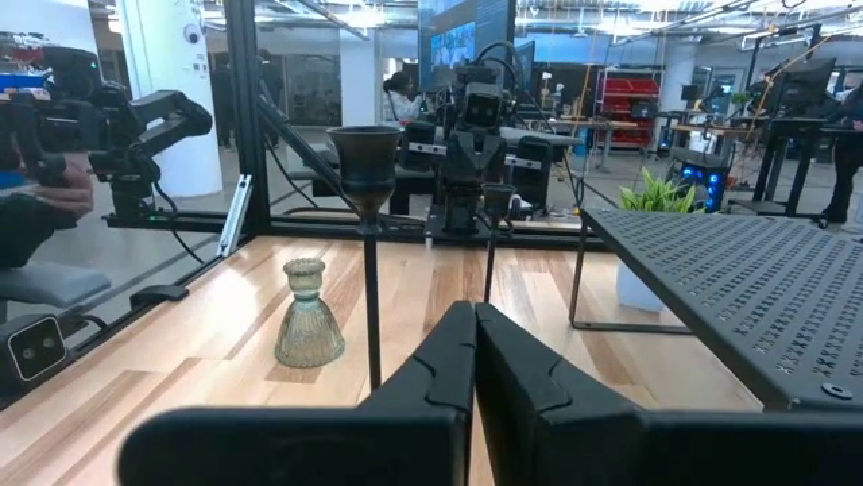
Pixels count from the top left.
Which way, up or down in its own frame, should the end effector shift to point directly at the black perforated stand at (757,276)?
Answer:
Move the gripper down.
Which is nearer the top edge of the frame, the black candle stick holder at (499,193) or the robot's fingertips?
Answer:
The black candle stick holder at (499,193) is closer to the top edge than the robot's fingertips.
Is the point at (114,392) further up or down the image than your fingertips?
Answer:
The point at (114,392) is further down in the image.
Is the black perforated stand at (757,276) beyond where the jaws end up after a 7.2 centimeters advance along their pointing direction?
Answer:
yes
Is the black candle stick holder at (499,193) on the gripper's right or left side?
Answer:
Easy: right.
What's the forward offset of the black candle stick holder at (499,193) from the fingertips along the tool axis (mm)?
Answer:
293 millimeters in the pointing direction.
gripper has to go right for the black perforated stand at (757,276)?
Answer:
yes
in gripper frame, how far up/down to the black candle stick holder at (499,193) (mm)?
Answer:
Move 39 millimeters down.
